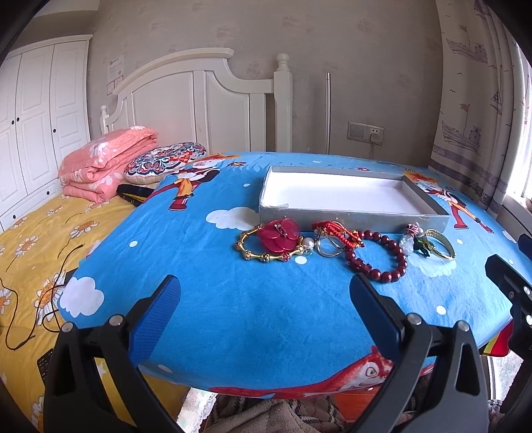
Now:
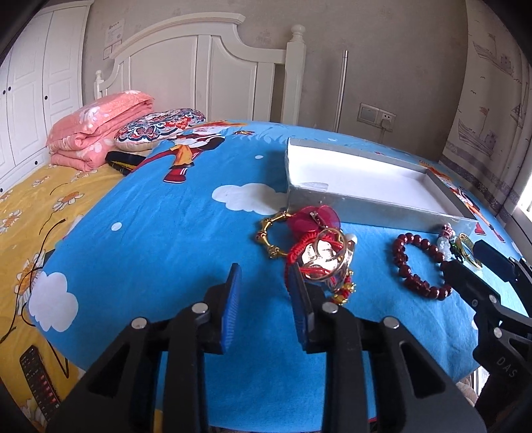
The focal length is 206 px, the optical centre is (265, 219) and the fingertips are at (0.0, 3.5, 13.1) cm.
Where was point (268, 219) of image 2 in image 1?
[245, 233]
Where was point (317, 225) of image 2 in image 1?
[279, 234]
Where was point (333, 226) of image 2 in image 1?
[294, 233]
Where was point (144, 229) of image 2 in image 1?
[154, 245]
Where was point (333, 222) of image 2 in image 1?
[294, 230]
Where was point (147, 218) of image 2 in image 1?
[157, 237]
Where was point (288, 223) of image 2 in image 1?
[258, 234]
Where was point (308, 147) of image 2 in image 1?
[289, 172]
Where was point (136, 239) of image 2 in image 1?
[149, 252]
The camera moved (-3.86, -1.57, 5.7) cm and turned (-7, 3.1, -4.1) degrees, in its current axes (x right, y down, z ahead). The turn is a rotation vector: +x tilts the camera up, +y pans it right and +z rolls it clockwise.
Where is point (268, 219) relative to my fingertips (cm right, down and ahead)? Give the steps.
In image 1: (245, 233)
Lens distortion: small
With the camera's turn undone = (245, 233) rotated by (7, -3.1, 4.1) degrees = (234, 206)
Disparity in x = 234 - 268 = -34 px
Pixels from centre = 234 - 265 = -31 px
Depth = (focal length * move right - pixels from centre * move ahead) / disparity = (206 * (-3.86) - (-31) * 5.7) / (-34) = (-795.16 - (-176.7)) / (-34) = -618.46 / (-34) = 18.2 cm
Right of the camera = (x - centre x) * depth / focal length = (268 - 265) * 18.2 / 206 = 0.3 cm
Down from the camera = (y - centre y) * depth / focal length = (219 - 219) * 18.2 / 206 = 0.0 cm
From the fingertips = (right, down, depth) - fingertips = (0.3, 0.0, 18.2) - (0.0, 3.5, 13.1) = (0.3, -3.5, 5.1) cm
Would the fingertips close on that exact spot? no
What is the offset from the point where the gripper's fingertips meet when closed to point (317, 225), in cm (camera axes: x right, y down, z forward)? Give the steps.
In image 1: (279, 234)
Lens distortion: small
With the camera's turn undone = (279, 234) rotated by (7, -3.1, 4.1) degrees = (268, 209)
Disparity in x = 268 - 317 = -49 px
Pixels from centre = 268 - 265 = 3 px
Depth = (focal length * move right - pixels from centre * move ahead) / disparity = (206 * (-3.86) - 3 * 5.7) / (-49) = (-795.16 - 17.1) / (-49) = -812.26 / (-49) = 16.6 cm
Right of the camera = (x - centre x) * depth / focal length = (317 - 265) * 16.6 / 206 = 4.2 cm
Down from the camera = (y - centre y) * depth / focal length = (225 - 219) * 16.6 / 206 = 0.5 cm
From the fingertips = (right, down, depth) - fingertips = (4.2, 0.5, 16.6) - (0.0, 3.5, 13.1) = (4.2, -3.0, 3.5) cm
Would the fingertips close on that exact spot? no
